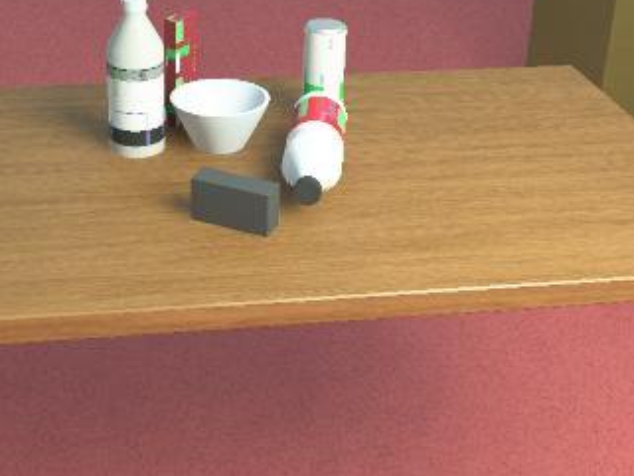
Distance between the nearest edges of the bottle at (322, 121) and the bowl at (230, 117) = 34 millimeters
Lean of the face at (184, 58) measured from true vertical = 0 degrees
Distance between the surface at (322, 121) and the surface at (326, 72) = 129 millimeters
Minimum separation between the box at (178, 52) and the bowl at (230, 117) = 11 millimeters
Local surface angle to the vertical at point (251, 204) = 1 degree
